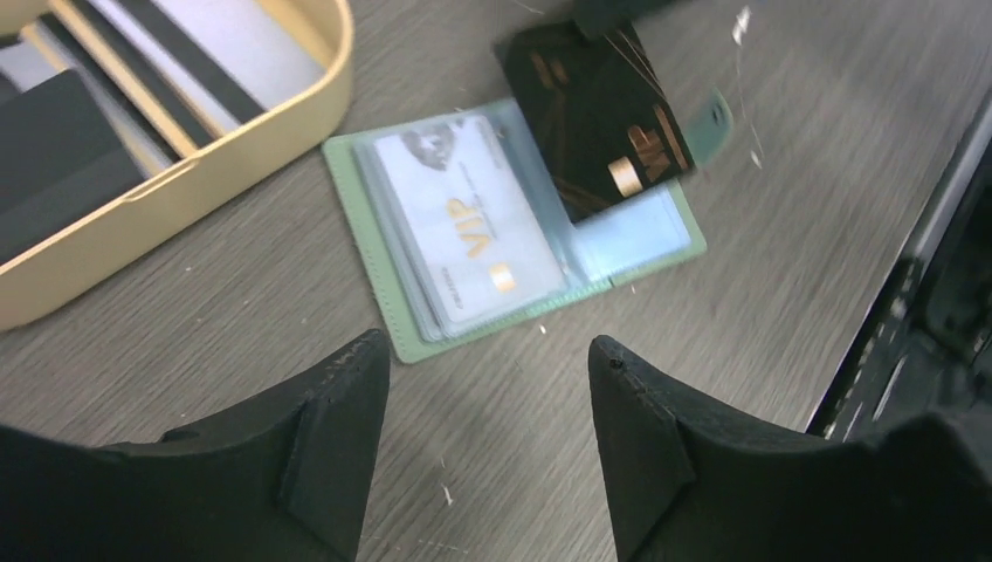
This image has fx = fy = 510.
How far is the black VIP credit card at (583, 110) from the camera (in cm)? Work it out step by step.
Real span ≈ 5.2 cm
Edges: (532, 134), (655, 78)
Span in the image = √((655 − 532)² + (134 − 78)²) = 135 px
Depth = focal length × real span / span in the image = 510 × 5.2 / 135 = 19.6 cm
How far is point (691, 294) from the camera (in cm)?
24.4
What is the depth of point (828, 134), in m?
0.29
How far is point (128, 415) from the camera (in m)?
0.18
